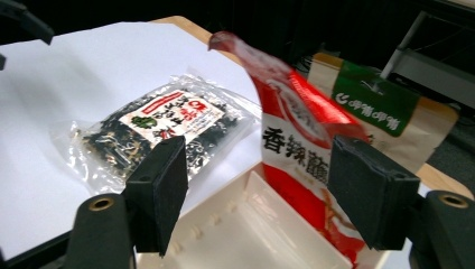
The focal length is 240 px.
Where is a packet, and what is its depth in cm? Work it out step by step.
Position in the image: (191, 109)
Edge pixels: (81, 174), (245, 99)
Size in the image = √((245 - 81)² + (174 - 99)²) = 180 px
Physical size ≈ 26.8 cm
Depth = focal length × physical size / size in the image = 240 × 26.8 / 180 = 35.7 cm
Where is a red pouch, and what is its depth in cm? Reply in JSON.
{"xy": [289, 152], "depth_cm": 24.3}
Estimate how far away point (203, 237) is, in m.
0.26
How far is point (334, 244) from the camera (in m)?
0.21
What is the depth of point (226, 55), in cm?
55.6
